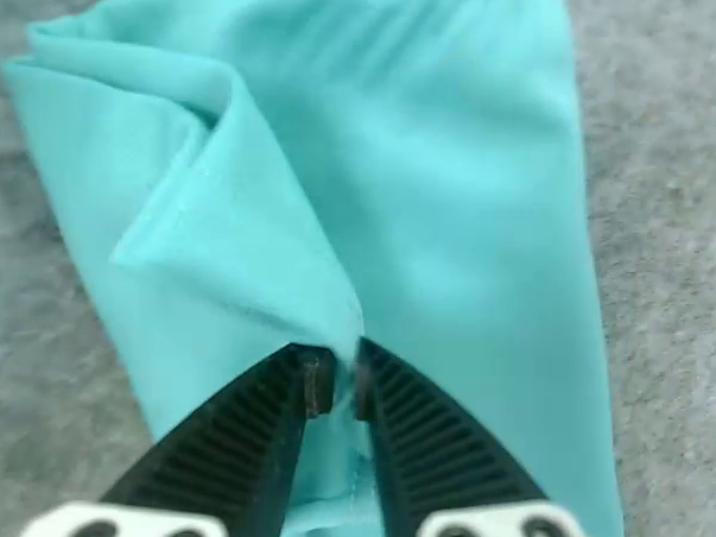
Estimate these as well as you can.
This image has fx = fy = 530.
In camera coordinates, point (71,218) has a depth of 134 millimeters.
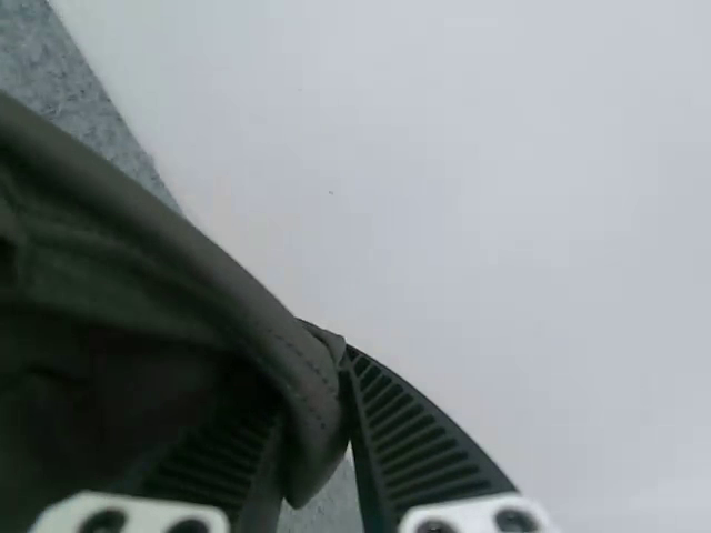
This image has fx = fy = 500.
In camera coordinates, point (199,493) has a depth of 81 millimeters.
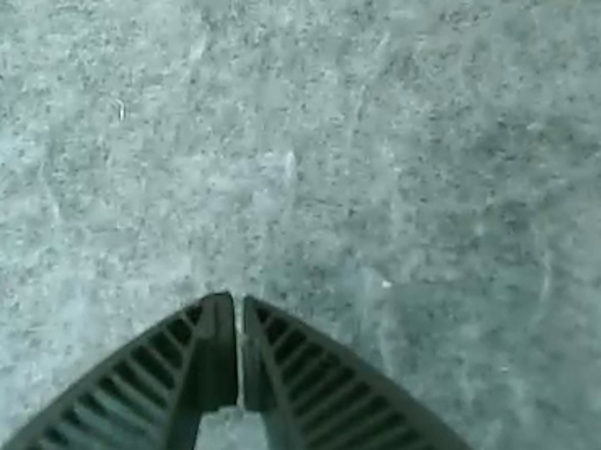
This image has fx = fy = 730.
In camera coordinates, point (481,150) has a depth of 165 millimeters.
